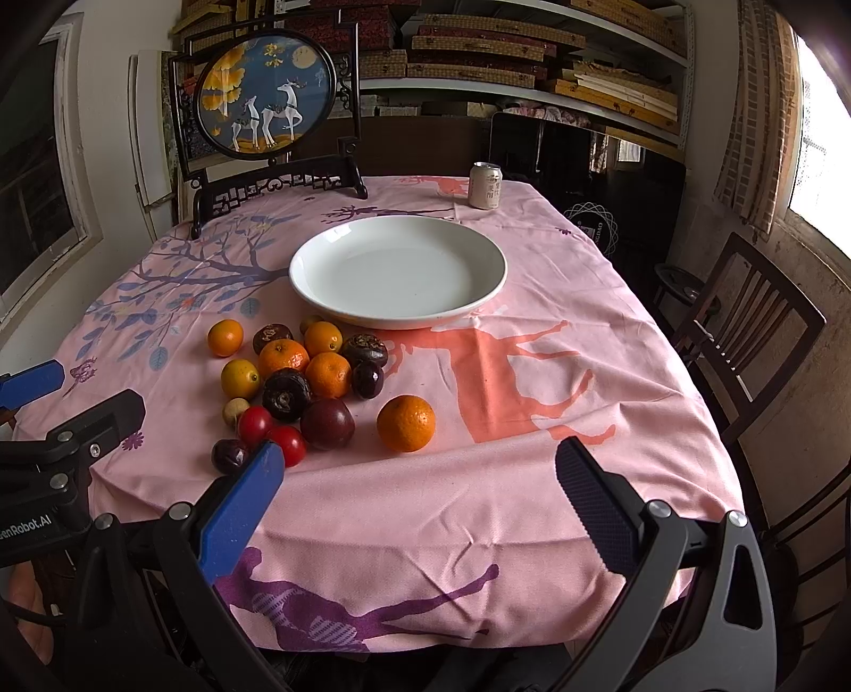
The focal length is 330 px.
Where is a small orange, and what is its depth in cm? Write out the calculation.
Location: (406, 419)
Edge pixels: (376, 423), (435, 423)
Span in the image = 435 − 376 = 59 px
True span ≈ 4.0 cm
Distance = focal length × true span / span in the image = 330 × 4.0 / 59 = 22.4 cm
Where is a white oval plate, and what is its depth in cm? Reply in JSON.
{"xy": [382, 272], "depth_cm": 39.0}
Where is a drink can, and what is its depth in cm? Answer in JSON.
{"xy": [485, 176], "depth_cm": 55.5}
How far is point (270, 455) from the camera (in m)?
0.097
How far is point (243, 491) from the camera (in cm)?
7.7
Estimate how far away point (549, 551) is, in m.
0.162
